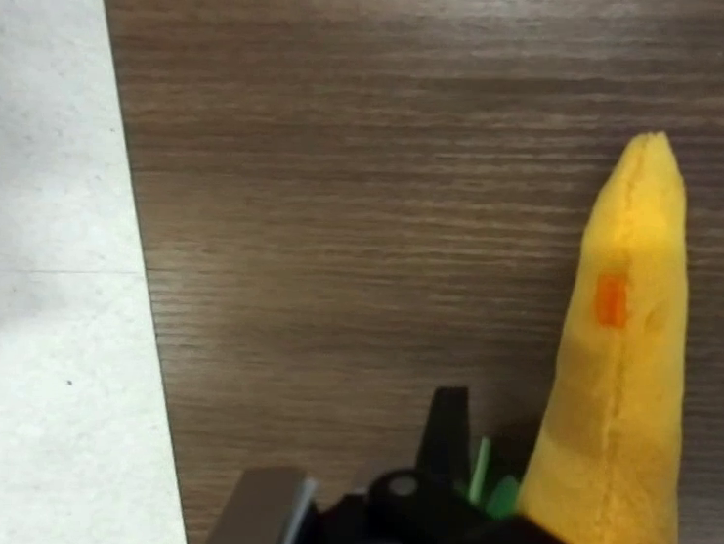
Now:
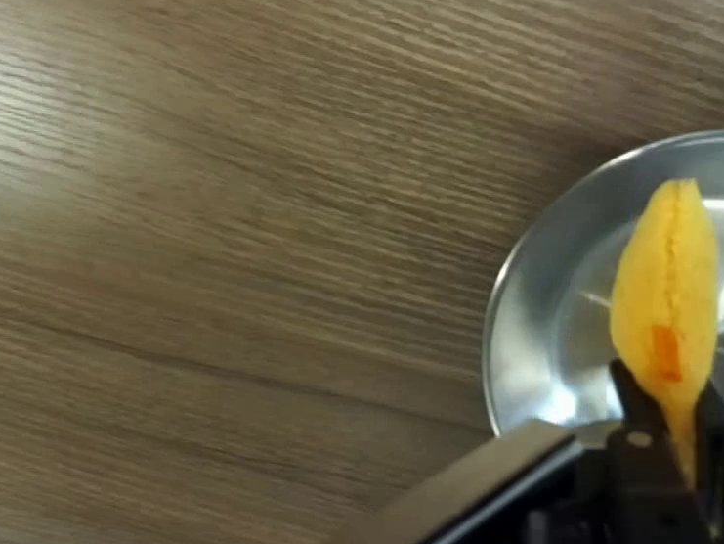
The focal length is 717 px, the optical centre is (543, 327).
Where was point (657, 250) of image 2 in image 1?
moved
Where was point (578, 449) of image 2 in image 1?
on the gripper
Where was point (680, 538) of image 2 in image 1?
on the gripper
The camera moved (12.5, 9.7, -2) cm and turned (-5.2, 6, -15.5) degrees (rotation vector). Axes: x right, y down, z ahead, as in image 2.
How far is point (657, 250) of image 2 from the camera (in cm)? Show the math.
Same point in image 1: it moved, so can't triangulate
Estimated depth ~ 14.8 cm
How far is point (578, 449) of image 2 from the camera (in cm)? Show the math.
Same point in image 1: it moves with the camera, so can't triangulate
Estimated depth ~ 12.3 cm
